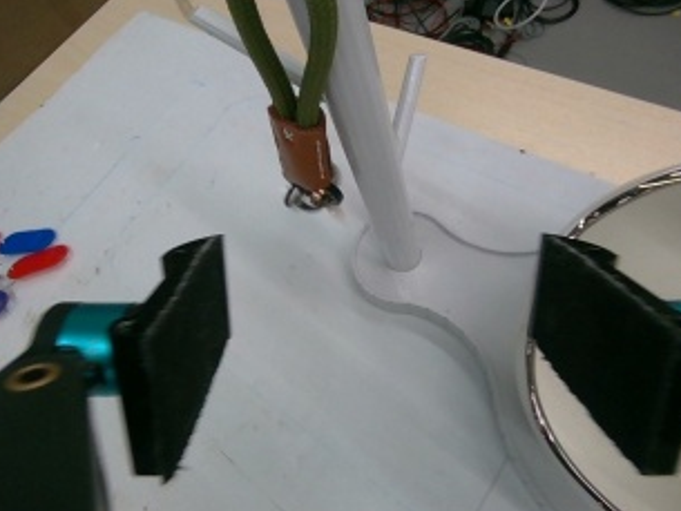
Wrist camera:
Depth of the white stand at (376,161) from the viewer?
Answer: 18.2 cm
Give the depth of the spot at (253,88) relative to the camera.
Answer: 37.4 cm
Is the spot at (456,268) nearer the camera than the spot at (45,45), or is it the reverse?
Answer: the spot at (456,268)
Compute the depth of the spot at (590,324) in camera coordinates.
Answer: 8.7 cm
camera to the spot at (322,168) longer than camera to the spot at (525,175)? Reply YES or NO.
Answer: NO
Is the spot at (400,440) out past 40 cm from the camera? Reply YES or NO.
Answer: NO
